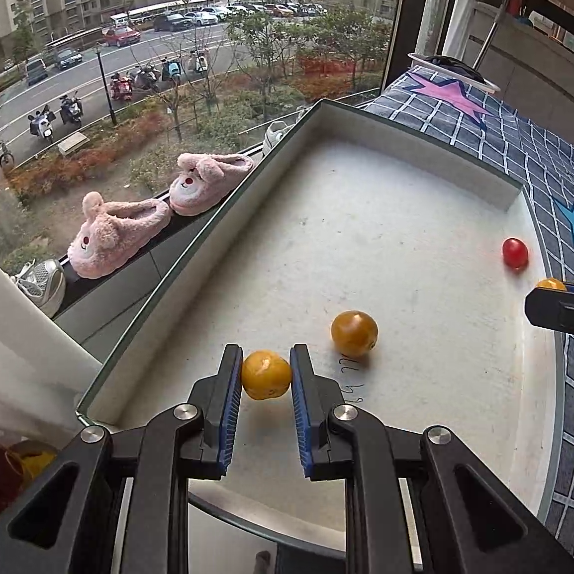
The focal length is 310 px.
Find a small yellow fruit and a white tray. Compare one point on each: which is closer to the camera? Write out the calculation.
Small yellow fruit: pixel (264, 371), depth ~ 10.7 cm
White tray: pixel (367, 214), depth ~ 19.9 cm
Depths: 10.7 < 19.9
Closer to the camera: small yellow fruit
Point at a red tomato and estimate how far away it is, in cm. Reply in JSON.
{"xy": [513, 250], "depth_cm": 17.2}
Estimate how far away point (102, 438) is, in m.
0.063
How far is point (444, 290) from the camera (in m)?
0.165
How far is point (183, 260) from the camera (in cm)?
13.1
